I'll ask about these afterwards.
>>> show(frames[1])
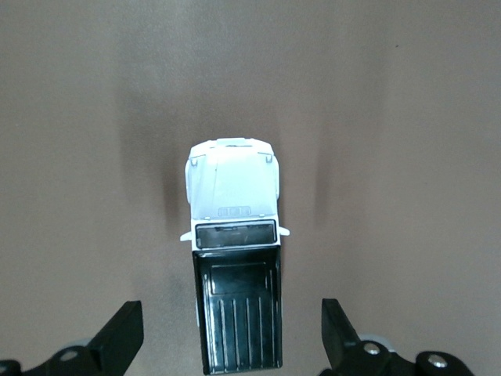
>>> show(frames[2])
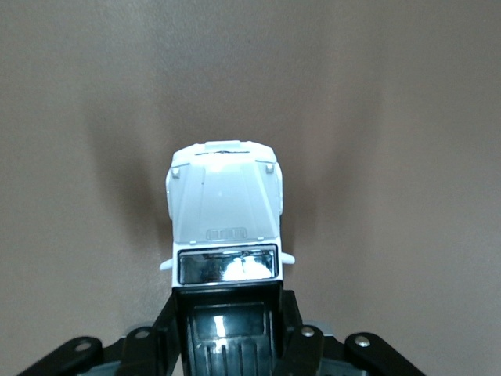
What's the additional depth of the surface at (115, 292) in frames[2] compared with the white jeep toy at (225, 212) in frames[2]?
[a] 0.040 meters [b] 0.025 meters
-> [a]
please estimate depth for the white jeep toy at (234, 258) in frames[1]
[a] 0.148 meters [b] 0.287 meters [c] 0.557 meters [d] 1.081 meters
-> [a]
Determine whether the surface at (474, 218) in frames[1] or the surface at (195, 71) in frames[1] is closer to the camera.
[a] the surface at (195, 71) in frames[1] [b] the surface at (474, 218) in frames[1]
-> [a]
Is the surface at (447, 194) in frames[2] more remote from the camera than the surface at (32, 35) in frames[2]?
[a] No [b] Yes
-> [b]
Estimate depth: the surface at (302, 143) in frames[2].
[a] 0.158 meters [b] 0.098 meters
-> [a]
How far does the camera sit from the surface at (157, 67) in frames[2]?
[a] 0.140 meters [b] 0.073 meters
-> [a]
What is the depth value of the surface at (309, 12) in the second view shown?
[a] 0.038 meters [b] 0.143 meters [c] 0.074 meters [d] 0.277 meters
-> [b]
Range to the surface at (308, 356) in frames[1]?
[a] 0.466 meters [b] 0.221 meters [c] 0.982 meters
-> [b]
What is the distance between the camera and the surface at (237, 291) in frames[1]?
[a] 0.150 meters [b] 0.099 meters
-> [a]
